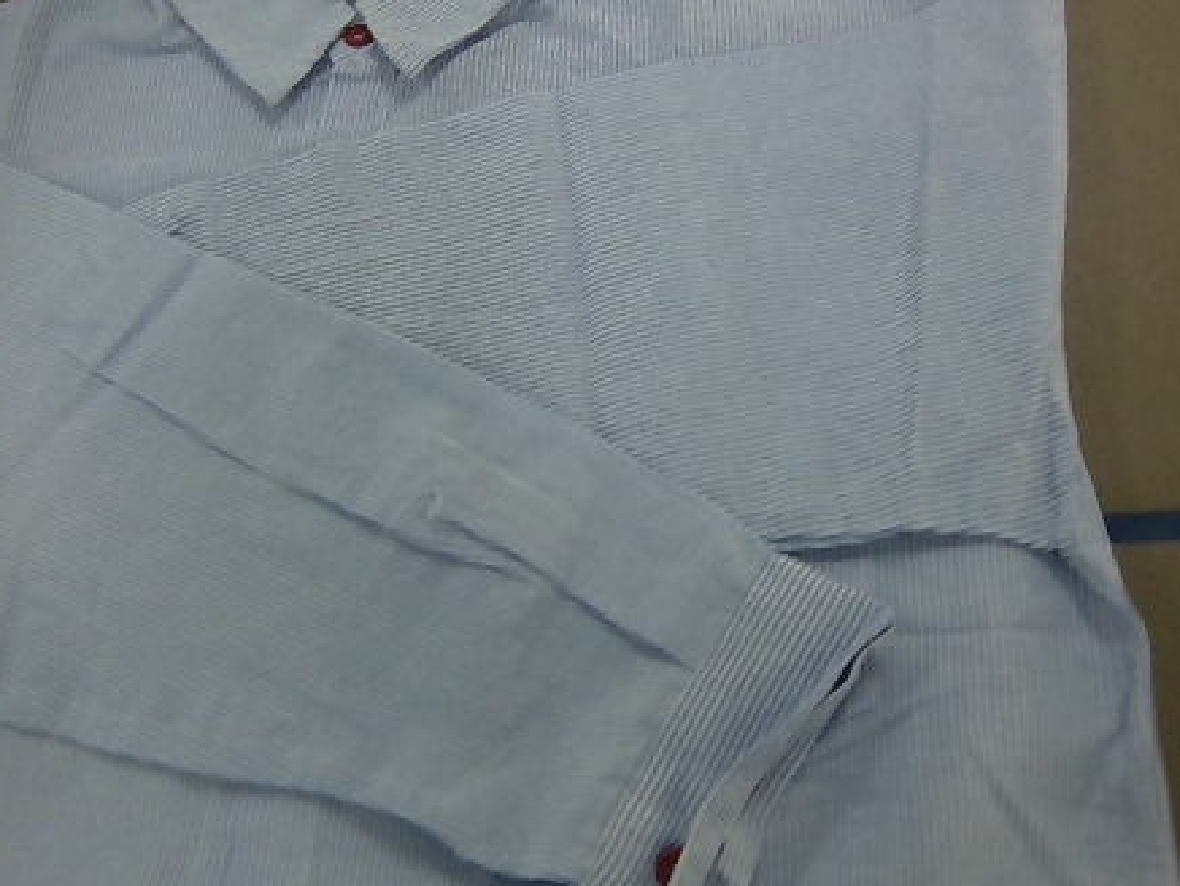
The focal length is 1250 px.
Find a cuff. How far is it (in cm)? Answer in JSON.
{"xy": [679, 846], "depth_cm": 34.8}
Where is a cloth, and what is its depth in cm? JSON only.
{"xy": [373, 455], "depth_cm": 42.2}
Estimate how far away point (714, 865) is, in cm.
34.9
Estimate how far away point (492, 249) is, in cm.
45.3
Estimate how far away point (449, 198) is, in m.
0.464
